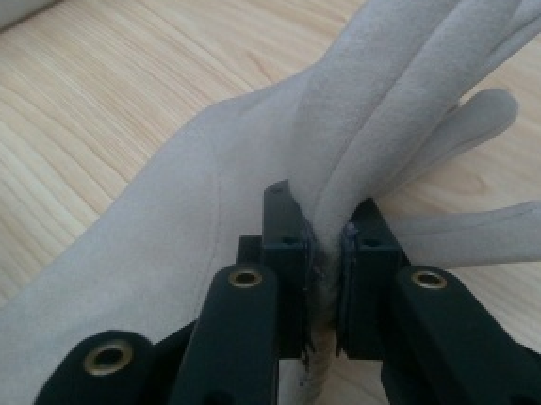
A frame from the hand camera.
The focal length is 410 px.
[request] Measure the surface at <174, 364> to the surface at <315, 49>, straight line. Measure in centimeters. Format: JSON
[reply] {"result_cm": 19.9}
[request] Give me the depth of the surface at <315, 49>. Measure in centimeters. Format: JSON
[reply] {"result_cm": 22.6}
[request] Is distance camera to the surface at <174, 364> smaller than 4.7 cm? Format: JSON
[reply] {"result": false}
